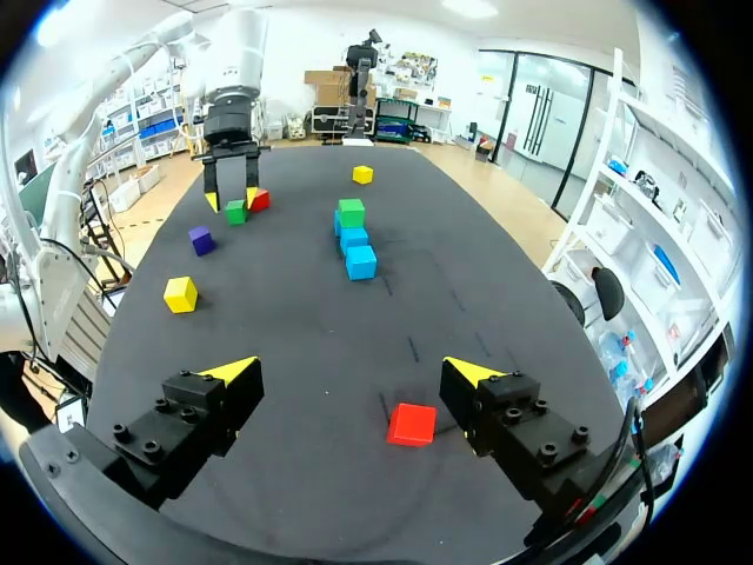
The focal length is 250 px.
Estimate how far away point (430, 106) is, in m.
3.595
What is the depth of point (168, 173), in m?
2.466
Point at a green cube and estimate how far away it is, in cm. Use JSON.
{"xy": [351, 208], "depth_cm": 31.7}
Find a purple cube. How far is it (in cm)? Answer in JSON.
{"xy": [202, 240], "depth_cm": 30.1}
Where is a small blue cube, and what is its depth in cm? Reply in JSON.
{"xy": [359, 259], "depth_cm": 29.1}
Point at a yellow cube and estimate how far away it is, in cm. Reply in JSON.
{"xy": [181, 293], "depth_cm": 22.1}
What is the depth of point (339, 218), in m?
0.346
